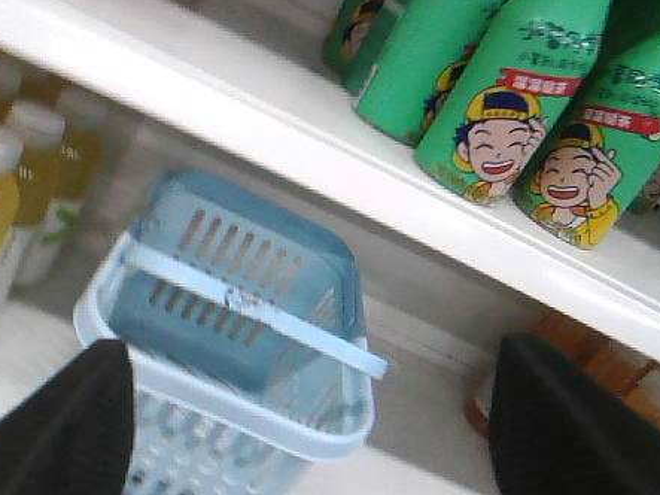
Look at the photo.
- Which way does the handle travel if it's shoved outward, away from the photo's middle, left or right?
A: right
B: left
- B
- Someone directly behind the camera, looking where it looks, wants to face the handle. Should they turn left or right?
A: left
B: right
- A
